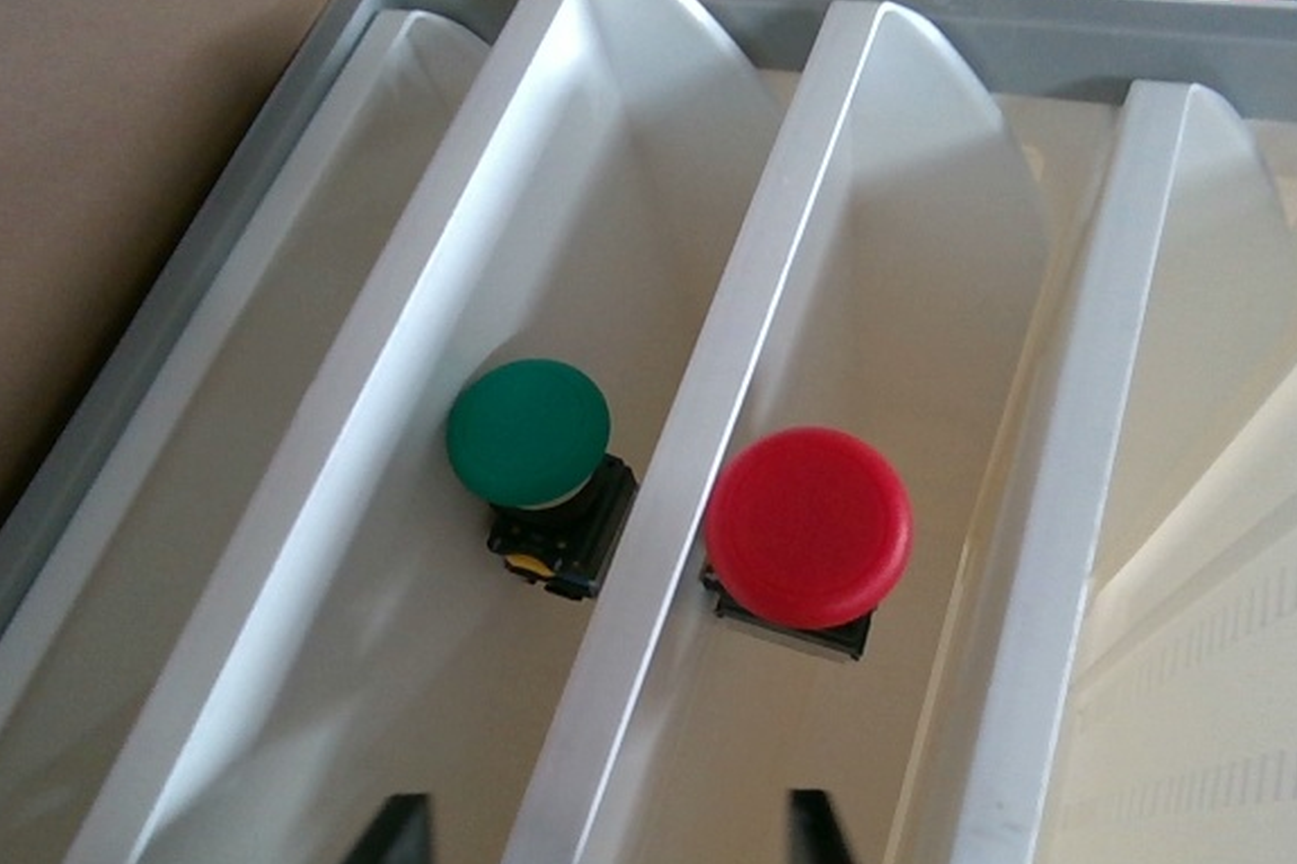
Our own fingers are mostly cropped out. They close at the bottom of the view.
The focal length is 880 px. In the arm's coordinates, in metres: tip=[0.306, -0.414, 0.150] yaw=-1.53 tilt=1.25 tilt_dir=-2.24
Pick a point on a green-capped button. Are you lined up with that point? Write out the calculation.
Green-capped button: pixel (526, 429)
Where the gripper would land if lowered vertically: (340, 715)
Offset right in the picture ≈ 0.064 m
Offset up in the picture ≈ 0.032 m
Picture right, in the arm's axes = (cos(yaw), sin(yaw)) = (cos(-1.53), sin(-1.53)) = (0.041, -0.999)
Picture up, in the arm's axes = (-sin(yaw), cos(yaw)) = (0.999, 0.041)
Move = offset right × picture right + offset up × picture up = 0.064 × (0.041, -0.999) + 0.032 × (0.999, 0.041) = (0.035, -0.063) m
Target = tip + move = (0.306, -0.414) + (0.035, -0.063) = (0.341, -0.477) m
Length of the move = √(0.035² + (-0.063)²) = 0.072 m
Lined up (within 0.02 m)? 0.072 ≥ 0.02, so no
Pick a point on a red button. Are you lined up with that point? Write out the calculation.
Red button: pixel (806, 529)
Where the gripper would land if lowered vertically: (340, 715)
Offset right in the picture ≈ 0.046 m
Offset up in the picture ≈ 0.045 m
Picture right, in the arm's axes = (cos(yaw), sin(yaw)) = (cos(-1.53), sin(-1.53)) = (0.041, -0.999)
Picture up, in the arm's axes = (-sin(yaw), cos(yaw)) = (0.999, 0.041)
Move = offset right × picture right + offset up × picture up = 0.046 × (0.041, -0.999) + 0.045 × (0.999, 0.041) = (0.047, -0.044) m
Target = tip + move = (0.306, -0.414) + (0.047, -0.044) = (0.353, -0.458) m
Length of the move = √(0.047² + (-0.044)²) = 0.064 m
Lined up (within 0.02 m)? 0.064 ≥ 0.02, so no
